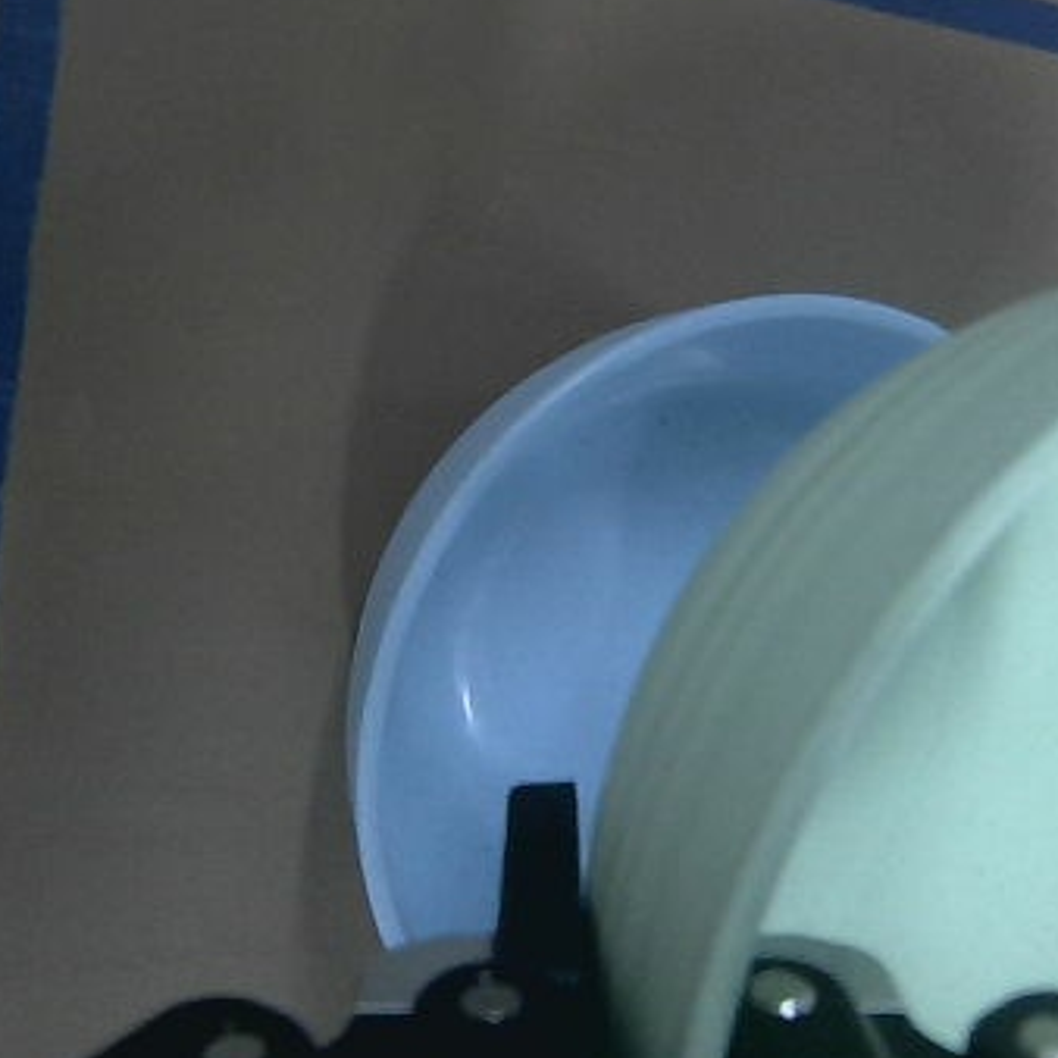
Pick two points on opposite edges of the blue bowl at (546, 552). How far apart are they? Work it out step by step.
Real span: about 10.0 cm
Opposite edges: (361, 858), (762, 298)
Span in pixels = sqrt((762 - 361)^2 + (858 - 298)^2) = 689 px
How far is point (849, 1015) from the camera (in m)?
0.111
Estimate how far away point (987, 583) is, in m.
0.155
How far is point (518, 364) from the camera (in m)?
0.261
